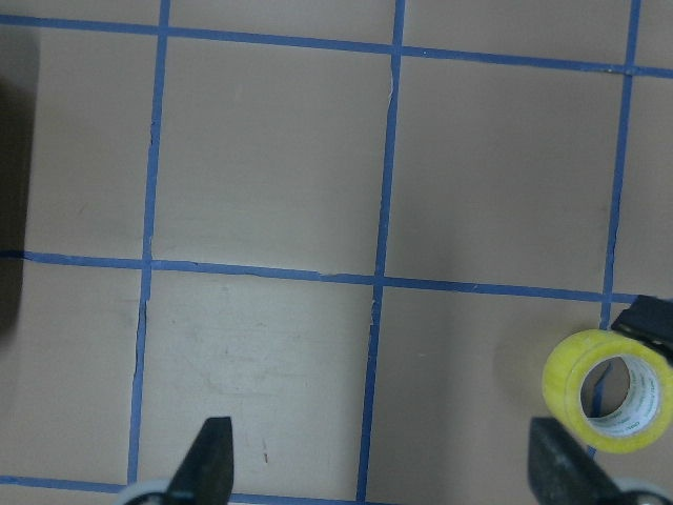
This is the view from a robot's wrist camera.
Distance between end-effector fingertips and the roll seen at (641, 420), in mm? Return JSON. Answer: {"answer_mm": 448}
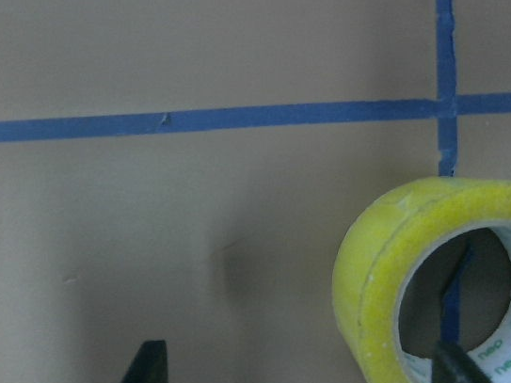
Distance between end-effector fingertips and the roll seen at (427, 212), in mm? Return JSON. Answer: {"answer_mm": 76}
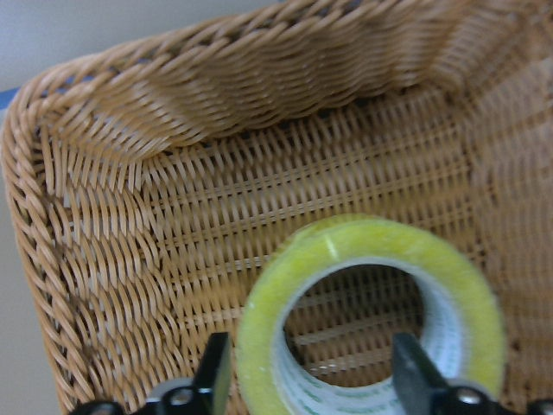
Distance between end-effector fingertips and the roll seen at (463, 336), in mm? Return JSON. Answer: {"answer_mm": 69}
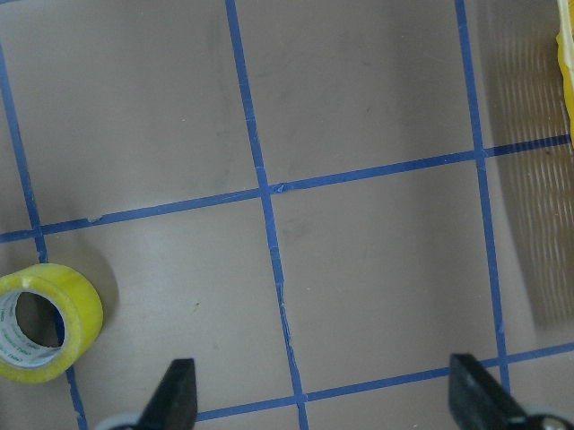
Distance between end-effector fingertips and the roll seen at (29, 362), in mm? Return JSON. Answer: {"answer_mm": 394}
